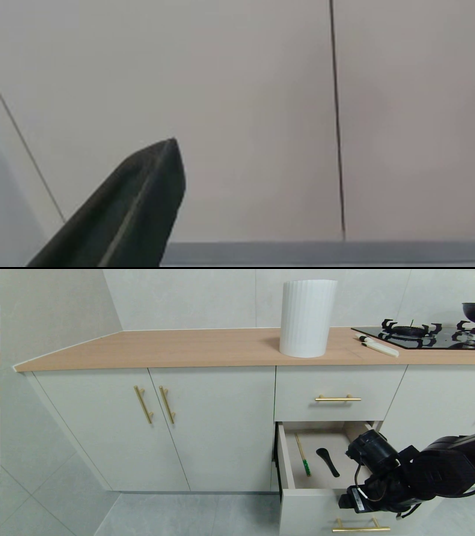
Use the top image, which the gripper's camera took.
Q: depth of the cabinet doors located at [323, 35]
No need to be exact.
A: Roughly 65 cm.
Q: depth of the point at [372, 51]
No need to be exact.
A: Roughly 65 cm.
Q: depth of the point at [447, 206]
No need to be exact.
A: Roughly 79 cm.
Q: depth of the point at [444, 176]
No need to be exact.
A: Roughly 75 cm.
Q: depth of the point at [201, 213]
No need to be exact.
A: Roughly 86 cm.
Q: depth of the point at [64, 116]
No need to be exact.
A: Roughly 77 cm.
